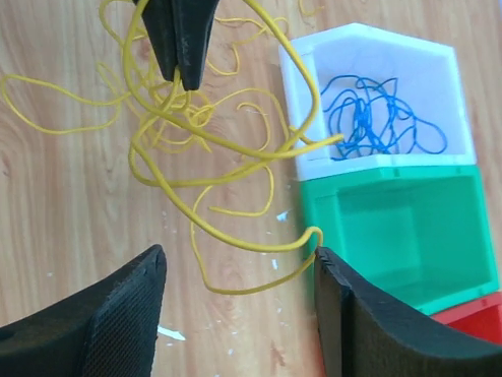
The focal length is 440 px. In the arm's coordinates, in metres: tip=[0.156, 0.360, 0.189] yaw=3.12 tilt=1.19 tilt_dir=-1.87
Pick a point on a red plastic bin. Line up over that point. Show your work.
Red plastic bin: at (482, 324)
Spot straight below the gripper: (101, 279)
Error right in the picture ≈ 0.339 m
Error up in the picture ≈ -0.034 m
Picture right, in the arm's axes = (cos(yaw), sin(yaw)) = (cos(3.12), sin(3.12)) = (-1.000, 0.022)
Picture up, in the arm's axes = (-sin(yaw), cos(yaw)) = (-0.022, -1.000)
Move = error right · picture right + error up · picture up = 0.339 · (-1.000, 0.022) + (-0.034) · (-0.022, -1.000) = (-0.338, 0.041) m
New position = tip + move = (0.156, 0.360) + (-0.338, 0.041) = (-0.182, 0.401) m
Distance to move = √((-0.338)² + 0.041²) = 0.340 m
Lined up before the move (within 0.02 m)? 0.340 ≥ 0.02, so no
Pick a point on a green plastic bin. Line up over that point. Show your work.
Green plastic bin: at (397, 216)
Spot straight below the gripper: (101, 279)
Error right in the picture ≈ 0.296 m
Error up in the picture ≈ 0.075 m
Picture right, in the arm's axes = (cos(yaw), sin(yaw)) = (cos(3.12), sin(3.12)) = (-1.000, 0.022)
Picture up, in the arm's axes = (-sin(yaw), cos(yaw)) = (-0.022, -1.000)
Move = error right · picture right + error up · picture up = 0.296 · (-1.000, 0.022) + 0.075 · (-0.022, -1.000) = (-0.298, -0.068) m
New position = tip + move = (0.156, 0.360) + (-0.298, -0.068) = (-0.142, 0.292) m
Distance to move = √((-0.298)² + (-0.068)²) = 0.306 m
Lined up before the move (within 0.02 m)? 0.306 ≥ 0.02, so no
